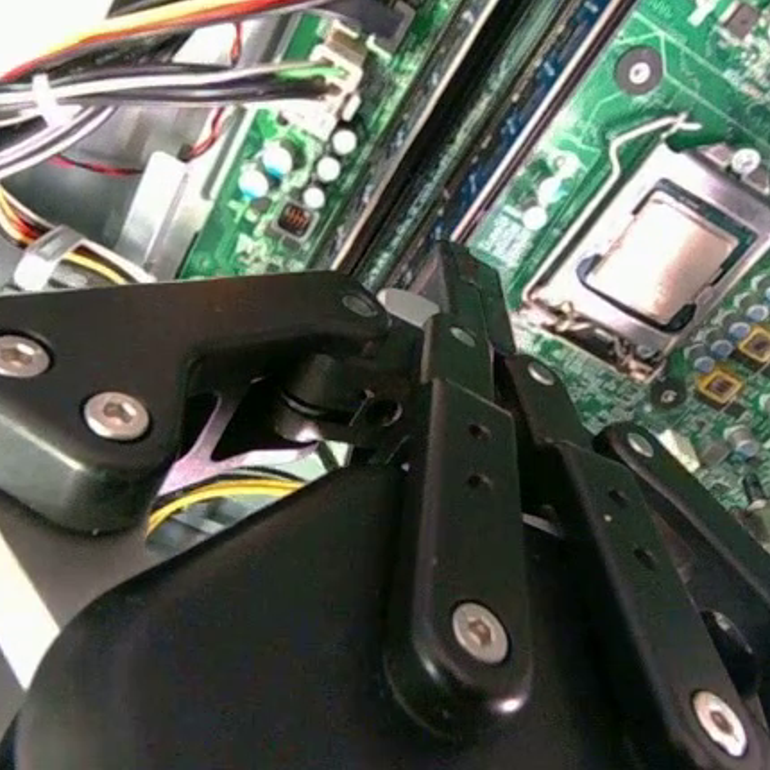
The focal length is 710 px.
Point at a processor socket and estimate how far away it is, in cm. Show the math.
Position in the image: (658, 251)
Edges: (574, 341), (730, 171)
Apparent size = √((730 - 574)² + (341 - 171)²) = 231 px
Real size ≈ 6.5 cm
Depth = focal length × real size / apparent size = 710 × 6.5 / 231 = 20.0 cm
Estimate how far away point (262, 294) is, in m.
0.109
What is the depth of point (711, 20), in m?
0.172
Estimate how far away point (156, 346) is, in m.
0.087
